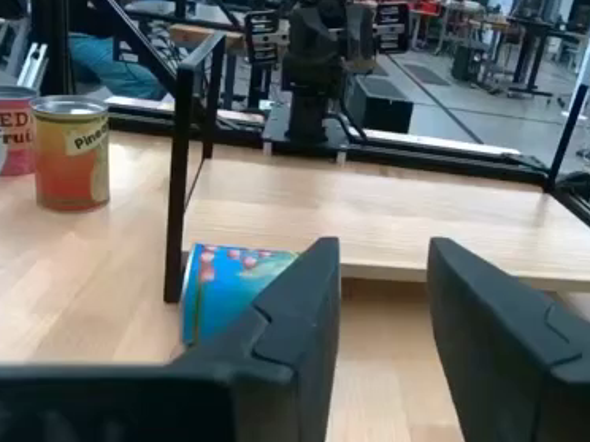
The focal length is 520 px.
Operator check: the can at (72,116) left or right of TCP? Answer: left
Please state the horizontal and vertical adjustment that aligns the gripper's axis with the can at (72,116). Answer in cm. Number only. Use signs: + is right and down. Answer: (-25.3, 5.0)
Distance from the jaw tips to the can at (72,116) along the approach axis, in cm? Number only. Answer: 35.4
